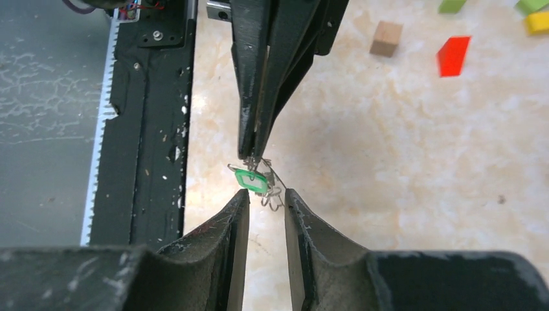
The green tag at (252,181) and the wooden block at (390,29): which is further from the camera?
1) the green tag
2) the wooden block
2) the wooden block
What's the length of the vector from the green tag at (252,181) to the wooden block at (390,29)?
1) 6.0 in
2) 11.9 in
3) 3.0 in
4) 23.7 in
2) 11.9 in
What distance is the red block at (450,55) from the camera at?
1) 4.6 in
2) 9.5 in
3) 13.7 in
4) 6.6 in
3) 13.7 in
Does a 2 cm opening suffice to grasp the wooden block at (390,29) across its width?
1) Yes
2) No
2) No
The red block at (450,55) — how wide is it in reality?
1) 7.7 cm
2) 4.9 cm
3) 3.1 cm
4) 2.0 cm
3) 3.1 cm
